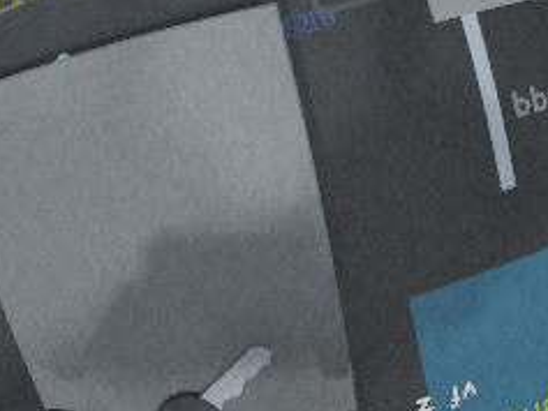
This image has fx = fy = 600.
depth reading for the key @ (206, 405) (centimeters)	17.0
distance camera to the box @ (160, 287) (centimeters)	16.3
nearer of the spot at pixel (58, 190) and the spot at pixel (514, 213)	spot at pixel (58, 190)
